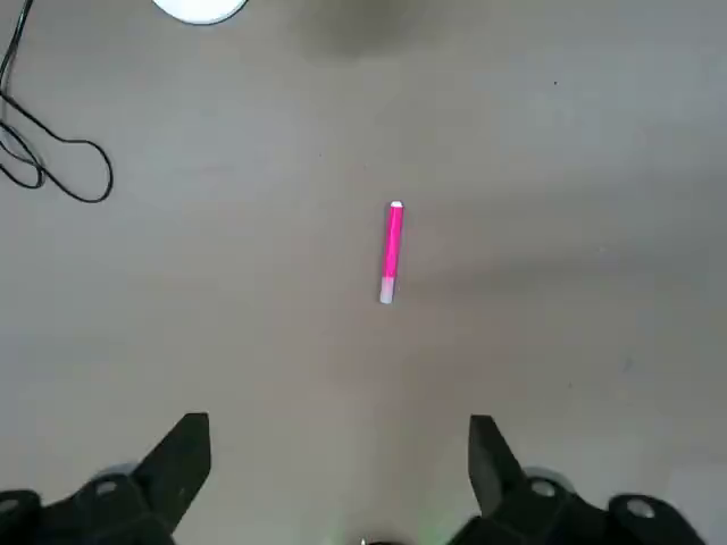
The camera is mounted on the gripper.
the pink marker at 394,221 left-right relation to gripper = right
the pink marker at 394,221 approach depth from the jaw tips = 41.1 centimetres
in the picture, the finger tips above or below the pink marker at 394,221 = below
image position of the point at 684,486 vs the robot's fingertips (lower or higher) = lower
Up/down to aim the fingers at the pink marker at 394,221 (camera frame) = up
